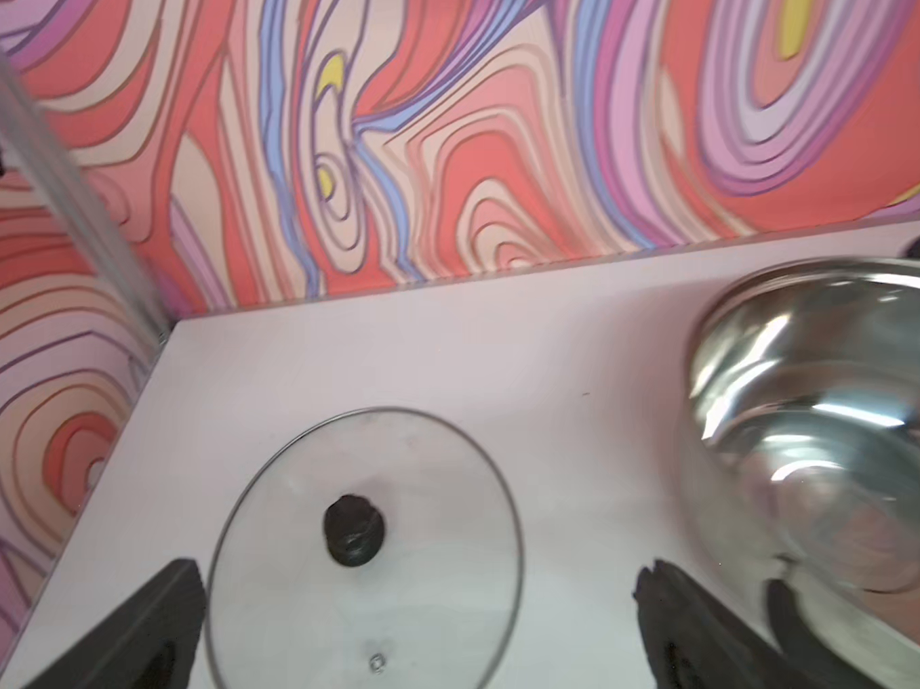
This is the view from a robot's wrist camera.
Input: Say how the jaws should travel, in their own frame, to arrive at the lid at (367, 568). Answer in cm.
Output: left: 4.2, down: 22.1, forward: 17.1
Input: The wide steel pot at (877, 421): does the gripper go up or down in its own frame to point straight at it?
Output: down
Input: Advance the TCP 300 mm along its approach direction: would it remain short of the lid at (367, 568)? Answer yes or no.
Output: no
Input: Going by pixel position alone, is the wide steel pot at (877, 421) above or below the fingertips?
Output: above
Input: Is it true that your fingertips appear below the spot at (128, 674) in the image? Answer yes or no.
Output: no
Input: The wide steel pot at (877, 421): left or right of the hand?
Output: right
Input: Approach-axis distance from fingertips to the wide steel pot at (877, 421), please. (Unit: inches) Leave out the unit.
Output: 8.4
